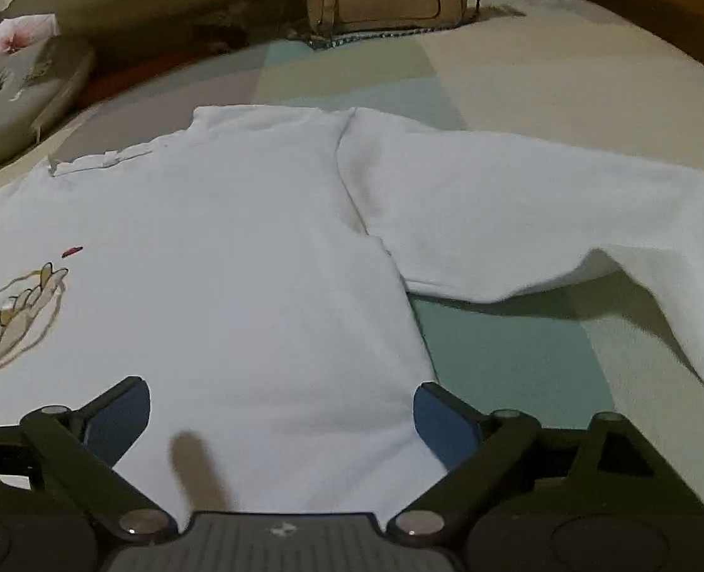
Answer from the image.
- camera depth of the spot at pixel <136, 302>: 22 cm
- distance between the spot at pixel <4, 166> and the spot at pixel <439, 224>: 56 cm
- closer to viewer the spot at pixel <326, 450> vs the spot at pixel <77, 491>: the spot at pixel <77, 491>
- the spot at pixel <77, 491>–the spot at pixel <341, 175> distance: 23 cm
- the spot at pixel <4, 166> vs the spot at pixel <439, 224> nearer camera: the spot at pixel <439, 224>
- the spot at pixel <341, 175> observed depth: 27 cm
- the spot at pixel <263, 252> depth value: 23 cm
